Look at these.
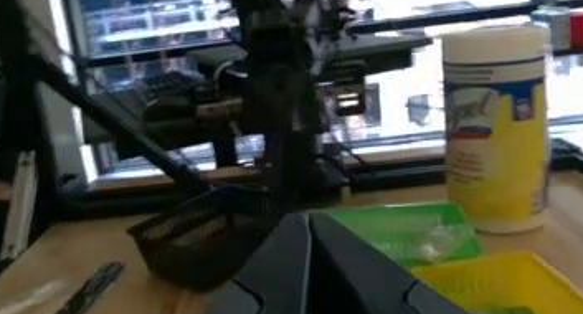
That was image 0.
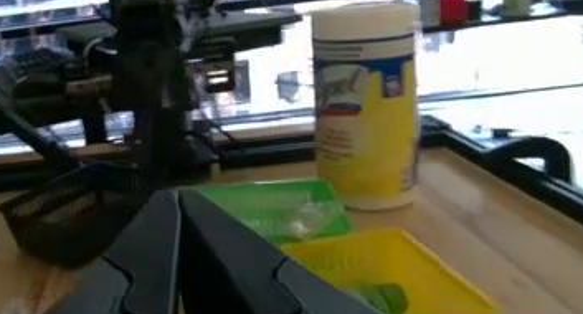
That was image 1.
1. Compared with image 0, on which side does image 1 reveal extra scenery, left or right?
Right
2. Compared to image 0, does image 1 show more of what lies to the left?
No
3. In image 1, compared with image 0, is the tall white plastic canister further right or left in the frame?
Left
